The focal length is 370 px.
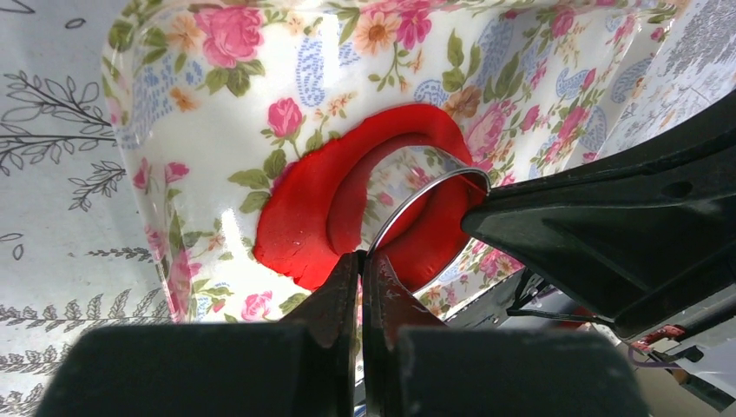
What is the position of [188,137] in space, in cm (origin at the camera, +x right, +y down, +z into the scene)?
(-5.4, -2.2, 11.1)

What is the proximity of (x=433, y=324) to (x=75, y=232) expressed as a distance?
10.3 cm

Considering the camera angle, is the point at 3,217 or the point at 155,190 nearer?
the point at 3,217

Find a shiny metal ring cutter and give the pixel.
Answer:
[415,195]

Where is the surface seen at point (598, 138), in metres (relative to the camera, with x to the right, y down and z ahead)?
(0.174, -0.056, 0.281)

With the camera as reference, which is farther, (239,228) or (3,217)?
(239,228)

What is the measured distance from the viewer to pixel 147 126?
103 millimetres

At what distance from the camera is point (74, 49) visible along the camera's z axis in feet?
0.267

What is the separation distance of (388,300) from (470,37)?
117 mm

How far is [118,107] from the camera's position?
9.5 cm

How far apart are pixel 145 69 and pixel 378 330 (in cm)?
8.7

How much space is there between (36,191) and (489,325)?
17.82 inches

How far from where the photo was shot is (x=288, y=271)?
167 millimetres

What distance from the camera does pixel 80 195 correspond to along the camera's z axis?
0.100m

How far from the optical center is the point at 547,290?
44.8 centimetres

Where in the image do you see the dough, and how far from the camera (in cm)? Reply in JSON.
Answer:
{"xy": [291, 229], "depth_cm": 15.3}

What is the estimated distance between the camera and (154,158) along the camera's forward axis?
109 mm

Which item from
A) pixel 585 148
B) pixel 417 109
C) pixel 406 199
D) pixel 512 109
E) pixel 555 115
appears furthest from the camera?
pixel 585 148

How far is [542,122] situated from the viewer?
0.752ft
